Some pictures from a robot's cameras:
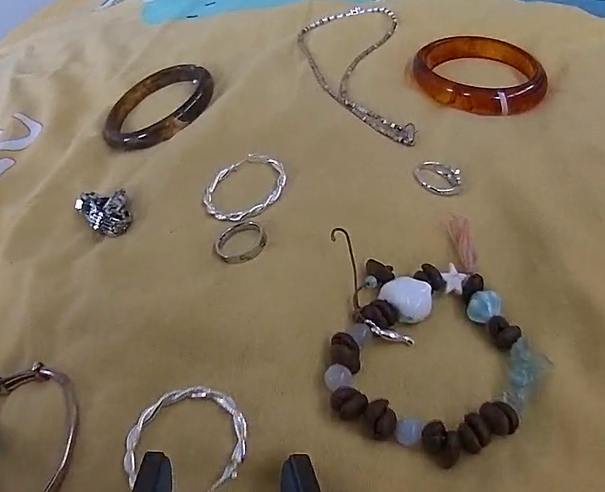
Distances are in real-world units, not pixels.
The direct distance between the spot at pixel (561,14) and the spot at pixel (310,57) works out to 0.193 m.
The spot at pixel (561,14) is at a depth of 0.283 m.
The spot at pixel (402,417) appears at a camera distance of 0.123 m.
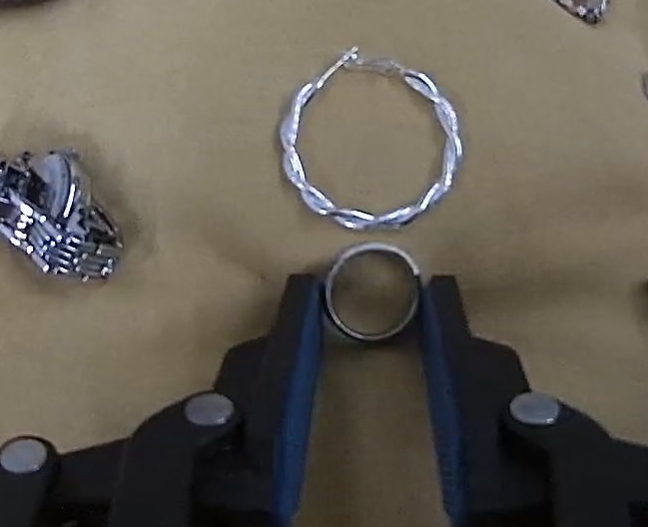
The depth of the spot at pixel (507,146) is 0.130 m.
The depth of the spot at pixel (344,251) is 0.119 m.
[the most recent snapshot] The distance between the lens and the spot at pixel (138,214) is 0.118 m.
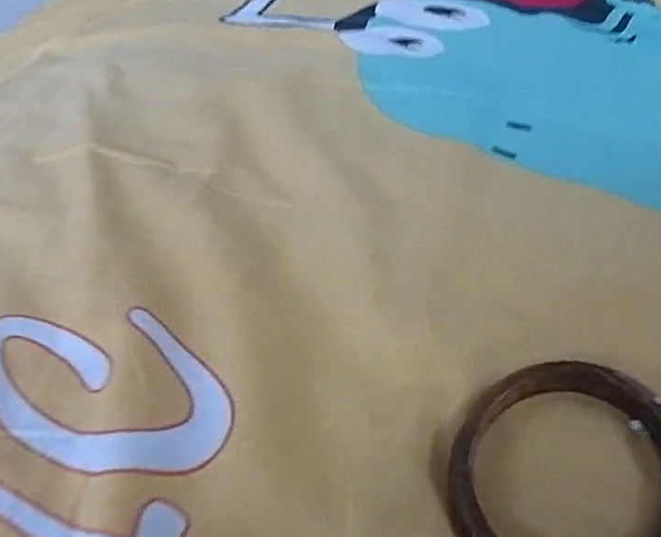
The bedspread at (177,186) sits 0.245 m from the camera.
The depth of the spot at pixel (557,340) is 0.178 m.
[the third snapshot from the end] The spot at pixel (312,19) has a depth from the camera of 0.328 m.
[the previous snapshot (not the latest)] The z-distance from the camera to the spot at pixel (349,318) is 0.118 m.
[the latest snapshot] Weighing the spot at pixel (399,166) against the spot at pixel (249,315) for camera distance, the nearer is the spot at pixel (249,315).
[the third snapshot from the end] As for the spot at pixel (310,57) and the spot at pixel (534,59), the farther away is the spot at pixel (310,57).
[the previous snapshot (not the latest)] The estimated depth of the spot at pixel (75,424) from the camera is 0.102 m.
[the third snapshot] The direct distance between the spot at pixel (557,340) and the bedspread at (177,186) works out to 0.169 m.
